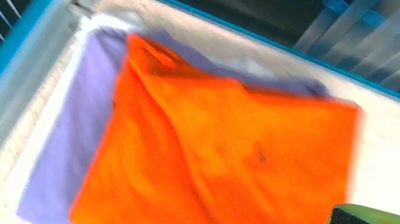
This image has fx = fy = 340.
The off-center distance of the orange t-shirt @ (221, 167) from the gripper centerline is 2.4 in to the right.
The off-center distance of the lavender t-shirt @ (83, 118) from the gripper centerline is 2.9 in to the left.
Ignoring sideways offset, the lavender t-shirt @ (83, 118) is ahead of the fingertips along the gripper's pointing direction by 9.4 in.
